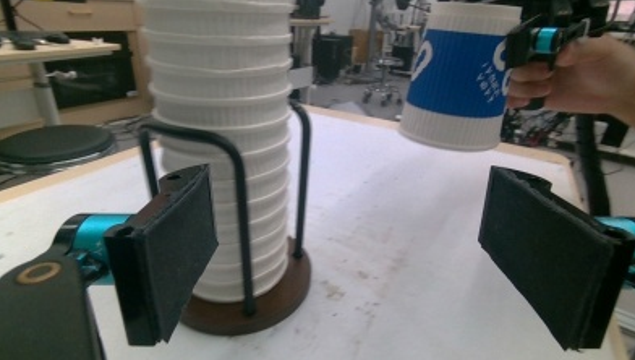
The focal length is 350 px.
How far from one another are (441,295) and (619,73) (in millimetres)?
235

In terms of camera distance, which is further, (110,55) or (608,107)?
(110,55)

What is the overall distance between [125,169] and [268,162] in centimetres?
29.9

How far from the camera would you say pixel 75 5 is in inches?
84.36

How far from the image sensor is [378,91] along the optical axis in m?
3.667

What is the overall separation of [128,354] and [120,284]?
0.594ft

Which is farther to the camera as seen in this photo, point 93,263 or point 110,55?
point 110,55

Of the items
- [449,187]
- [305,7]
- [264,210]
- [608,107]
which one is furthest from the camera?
[305,7]

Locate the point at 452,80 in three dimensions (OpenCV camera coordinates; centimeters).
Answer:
(8.8, -6.5, 22.8)

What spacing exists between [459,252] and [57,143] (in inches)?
45.85

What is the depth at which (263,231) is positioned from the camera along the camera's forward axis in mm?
216

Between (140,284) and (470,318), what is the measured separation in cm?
23.9

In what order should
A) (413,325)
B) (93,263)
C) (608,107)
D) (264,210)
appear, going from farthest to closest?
(608,107)
(413,325)
(264,210)
(93,263)

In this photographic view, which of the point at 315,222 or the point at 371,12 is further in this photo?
the point at 371,12

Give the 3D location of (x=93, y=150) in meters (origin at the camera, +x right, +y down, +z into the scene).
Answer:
(-0.667, -0.089, 1.035)

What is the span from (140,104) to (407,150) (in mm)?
2676

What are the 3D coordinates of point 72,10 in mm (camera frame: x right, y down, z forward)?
(-1508, -1040, 2138)

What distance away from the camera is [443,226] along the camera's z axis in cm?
34.3

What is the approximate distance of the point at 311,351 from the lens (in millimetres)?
211

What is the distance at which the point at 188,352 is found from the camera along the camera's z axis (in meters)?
0.205

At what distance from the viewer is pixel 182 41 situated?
159 mm

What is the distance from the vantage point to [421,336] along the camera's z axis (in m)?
0.225

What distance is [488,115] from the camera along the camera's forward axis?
0.236 meters
